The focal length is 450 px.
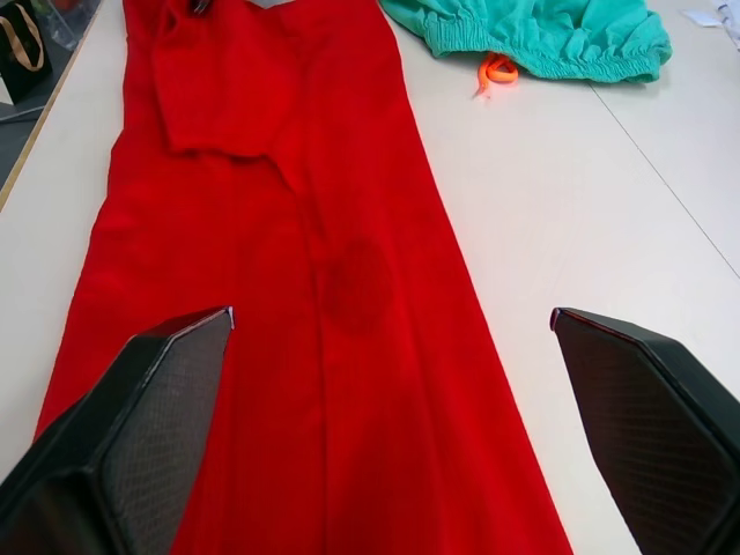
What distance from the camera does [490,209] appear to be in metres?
0.25

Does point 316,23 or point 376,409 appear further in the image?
point 316,23

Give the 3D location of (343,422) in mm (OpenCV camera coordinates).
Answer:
(-9, 50, 156)

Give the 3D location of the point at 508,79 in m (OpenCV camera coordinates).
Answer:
(0.109, -0.157, 0.358)

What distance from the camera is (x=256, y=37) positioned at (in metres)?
0.28

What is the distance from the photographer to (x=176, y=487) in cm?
7.0

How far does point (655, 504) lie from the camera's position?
0.224 feet

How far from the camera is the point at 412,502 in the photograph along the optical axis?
14.2 centimetres

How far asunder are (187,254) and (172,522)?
13.4 cm

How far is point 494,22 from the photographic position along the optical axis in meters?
0.39

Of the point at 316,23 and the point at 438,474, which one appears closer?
the point at 438,474

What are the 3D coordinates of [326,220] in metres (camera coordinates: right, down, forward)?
(-0.021, -0.026, 0.214)

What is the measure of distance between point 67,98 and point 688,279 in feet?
1.14

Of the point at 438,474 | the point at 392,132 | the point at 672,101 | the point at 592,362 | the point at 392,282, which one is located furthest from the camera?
the point at 672,101

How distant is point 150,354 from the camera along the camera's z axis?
6.9 cm

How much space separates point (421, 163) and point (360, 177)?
0.04 m

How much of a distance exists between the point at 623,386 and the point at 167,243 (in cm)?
17.2

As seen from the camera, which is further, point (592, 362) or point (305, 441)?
point (305, 441)

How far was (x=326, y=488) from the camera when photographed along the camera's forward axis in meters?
0.14

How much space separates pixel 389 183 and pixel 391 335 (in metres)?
0.09

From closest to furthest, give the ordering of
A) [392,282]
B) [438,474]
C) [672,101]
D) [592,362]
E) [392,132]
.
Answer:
[592,362] < [438,474] < [392,282] < [392,132] < [672,101]

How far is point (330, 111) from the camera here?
0.867 ft

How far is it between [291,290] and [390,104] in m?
0.15
